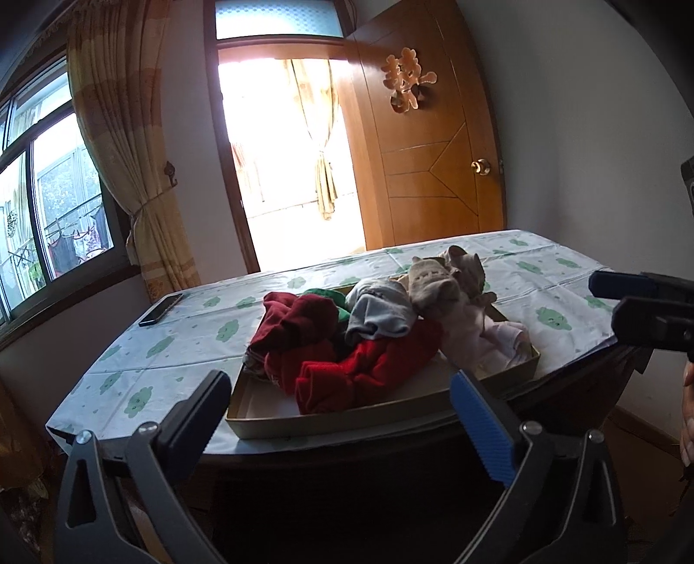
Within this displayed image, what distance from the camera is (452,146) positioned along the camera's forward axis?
2.753ft

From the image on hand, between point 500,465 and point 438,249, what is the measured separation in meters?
0.61

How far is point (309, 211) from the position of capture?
2411 mm

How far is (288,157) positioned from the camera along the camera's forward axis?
2181 millimetres

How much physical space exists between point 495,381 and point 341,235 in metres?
2.49

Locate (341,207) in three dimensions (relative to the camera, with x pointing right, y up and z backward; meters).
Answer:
(0.020, 0.880, -2.507)

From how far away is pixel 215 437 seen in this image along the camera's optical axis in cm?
20.8

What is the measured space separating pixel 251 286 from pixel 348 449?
0.49 metres

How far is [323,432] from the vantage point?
0.659ft

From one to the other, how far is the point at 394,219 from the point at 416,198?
19.5 cm

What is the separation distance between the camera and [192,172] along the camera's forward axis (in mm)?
917

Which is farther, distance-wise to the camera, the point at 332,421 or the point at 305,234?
the point at 305,234

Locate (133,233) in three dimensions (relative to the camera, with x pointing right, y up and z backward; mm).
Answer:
(-813, 254, -796)

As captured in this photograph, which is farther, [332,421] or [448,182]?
[448,182]

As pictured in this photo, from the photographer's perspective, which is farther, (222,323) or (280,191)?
(280,191)

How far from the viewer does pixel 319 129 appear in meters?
2.17

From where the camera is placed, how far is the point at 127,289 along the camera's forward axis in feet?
2.82
